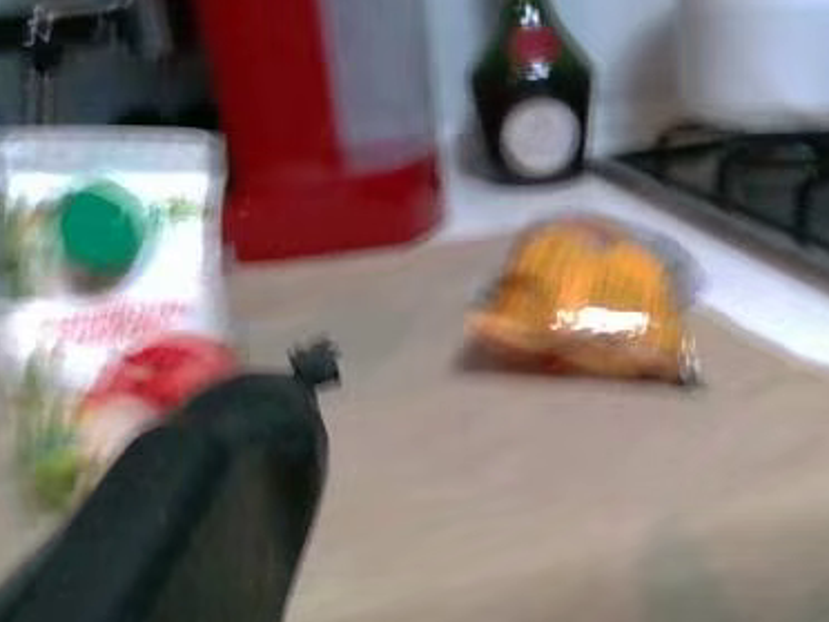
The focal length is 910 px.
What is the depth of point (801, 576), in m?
0.276
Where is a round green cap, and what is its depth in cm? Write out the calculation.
Pixel: (101, 217)
Edges: (101, 183), (101, 277)
Size in the image = 277 − 183 = 94 px
Physical size ≈ 3.0 cm
Distance = focal length × physical size ÷ size in the image = 910 × 3.0 ÷ 94 = 29.0 cm
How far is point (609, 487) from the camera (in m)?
0.290
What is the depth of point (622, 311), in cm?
36.1
